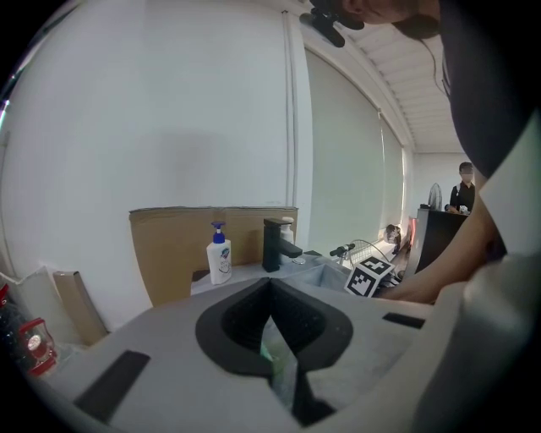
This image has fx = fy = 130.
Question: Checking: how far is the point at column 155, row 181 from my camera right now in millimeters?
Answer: 311 mm

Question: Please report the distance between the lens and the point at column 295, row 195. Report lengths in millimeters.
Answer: 528 mm

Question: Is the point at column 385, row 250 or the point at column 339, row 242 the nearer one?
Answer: the point at column 339, row 242

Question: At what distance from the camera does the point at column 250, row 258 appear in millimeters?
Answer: 457 mm

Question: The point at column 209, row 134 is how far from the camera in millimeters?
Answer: 364 mm

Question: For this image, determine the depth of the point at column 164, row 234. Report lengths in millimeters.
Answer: 331 mm

